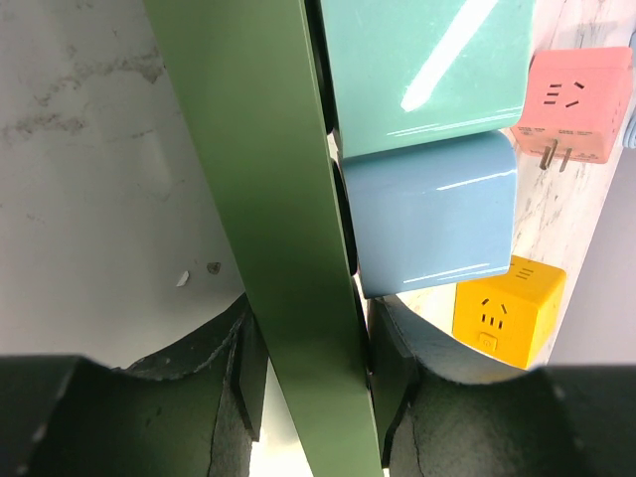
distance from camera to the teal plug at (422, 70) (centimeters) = 8.3
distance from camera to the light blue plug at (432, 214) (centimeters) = 9.8
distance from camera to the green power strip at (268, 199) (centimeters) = 9.0
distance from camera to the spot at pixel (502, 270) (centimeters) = 10.9
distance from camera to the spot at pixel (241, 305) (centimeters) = 11.3
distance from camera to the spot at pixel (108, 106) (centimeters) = 9.9
